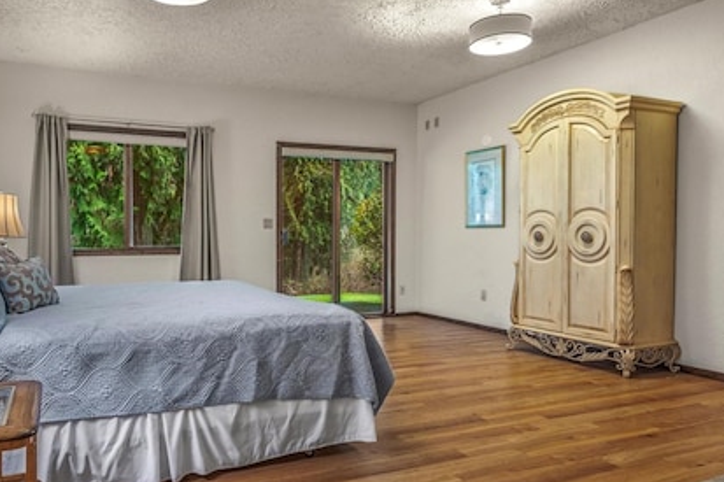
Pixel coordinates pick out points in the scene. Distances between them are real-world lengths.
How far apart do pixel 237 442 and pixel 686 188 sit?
3649 millimetres

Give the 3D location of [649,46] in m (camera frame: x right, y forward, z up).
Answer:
(2.09, 4.60, 1.41)

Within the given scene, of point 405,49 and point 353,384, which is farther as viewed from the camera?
point 405,49

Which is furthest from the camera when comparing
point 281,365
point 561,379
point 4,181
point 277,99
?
point 277,99

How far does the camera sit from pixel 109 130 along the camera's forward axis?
5.46 meters

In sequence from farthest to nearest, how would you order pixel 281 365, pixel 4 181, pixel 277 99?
pixel 277 99 → pixel 4 181 → pixel 281 365

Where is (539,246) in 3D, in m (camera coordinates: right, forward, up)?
(1.41, 4.84, -0.05)

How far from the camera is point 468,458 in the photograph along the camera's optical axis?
2.49 m

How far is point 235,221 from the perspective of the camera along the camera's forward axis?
6.07m

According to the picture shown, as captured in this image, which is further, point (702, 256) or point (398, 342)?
point (398, 342)

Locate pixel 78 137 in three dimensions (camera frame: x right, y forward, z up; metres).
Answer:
(-2.65, 5.33, 0.96)

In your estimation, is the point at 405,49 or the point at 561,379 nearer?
the point at 561,379

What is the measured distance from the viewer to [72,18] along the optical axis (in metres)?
4.10

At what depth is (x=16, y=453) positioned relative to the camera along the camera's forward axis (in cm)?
190

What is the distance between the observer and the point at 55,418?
1926mm

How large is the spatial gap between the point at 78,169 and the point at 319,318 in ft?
13.1

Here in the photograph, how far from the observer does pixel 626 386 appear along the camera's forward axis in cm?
382

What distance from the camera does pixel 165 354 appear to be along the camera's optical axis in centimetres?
214

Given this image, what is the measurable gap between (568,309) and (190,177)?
365 cm

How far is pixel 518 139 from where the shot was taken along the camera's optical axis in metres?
5.12

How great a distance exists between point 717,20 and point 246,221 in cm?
424

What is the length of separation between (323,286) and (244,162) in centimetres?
172

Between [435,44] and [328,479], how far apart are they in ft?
12.4
